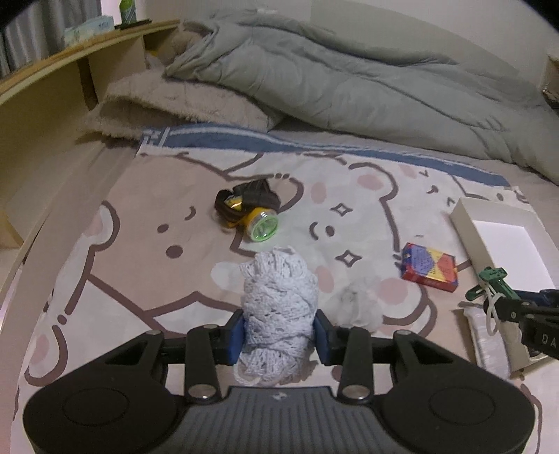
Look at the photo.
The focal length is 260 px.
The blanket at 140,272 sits 12in from the camera.
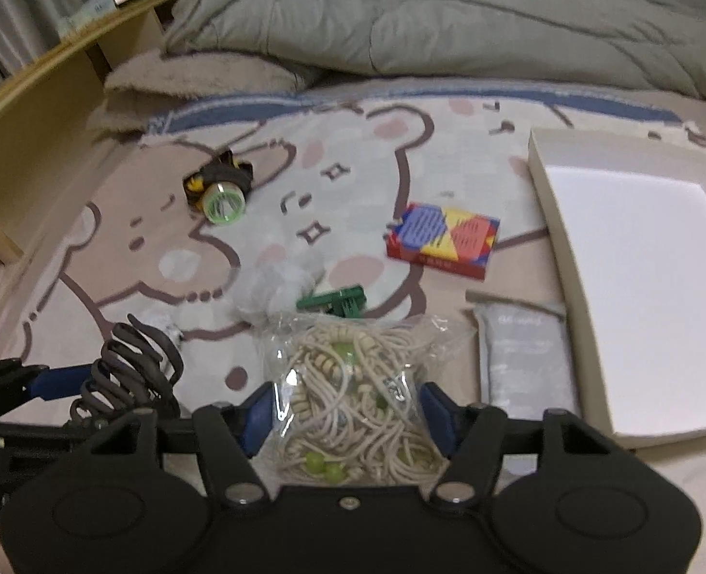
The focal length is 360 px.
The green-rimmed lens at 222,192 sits 16in from the camera.
